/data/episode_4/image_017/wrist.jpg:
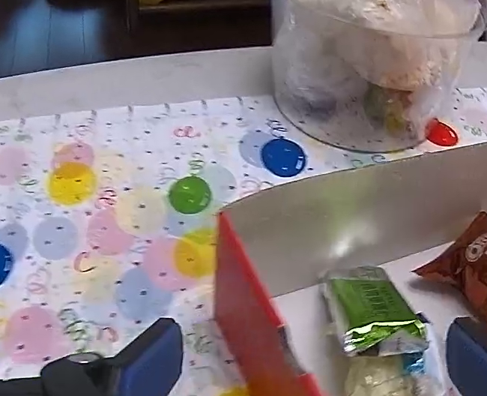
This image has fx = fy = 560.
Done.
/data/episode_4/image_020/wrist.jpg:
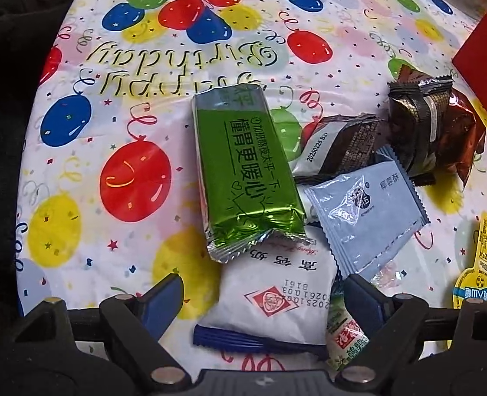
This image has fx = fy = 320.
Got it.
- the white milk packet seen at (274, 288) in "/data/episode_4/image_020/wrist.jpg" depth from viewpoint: 0.147 meters
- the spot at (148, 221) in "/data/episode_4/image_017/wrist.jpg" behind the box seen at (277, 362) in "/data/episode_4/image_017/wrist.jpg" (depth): 0.173 meters
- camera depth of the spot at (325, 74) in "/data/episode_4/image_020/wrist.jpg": 0.246 meters
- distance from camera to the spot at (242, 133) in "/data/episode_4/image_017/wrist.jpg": 0.543 meters
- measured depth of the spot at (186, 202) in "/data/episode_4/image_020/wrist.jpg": 0.182 meters
